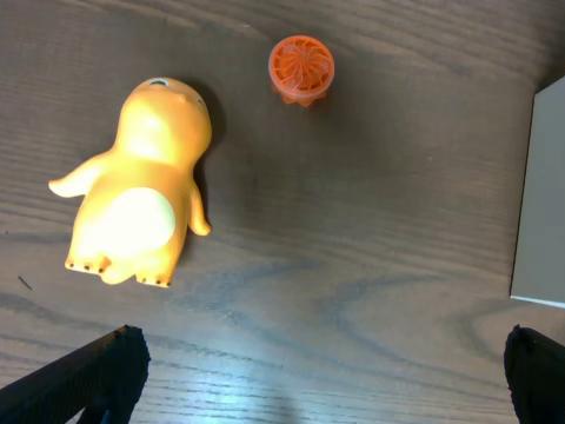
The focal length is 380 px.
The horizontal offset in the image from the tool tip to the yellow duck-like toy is 4.3 inches to the left.
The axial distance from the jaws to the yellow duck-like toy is 5.4 inches.
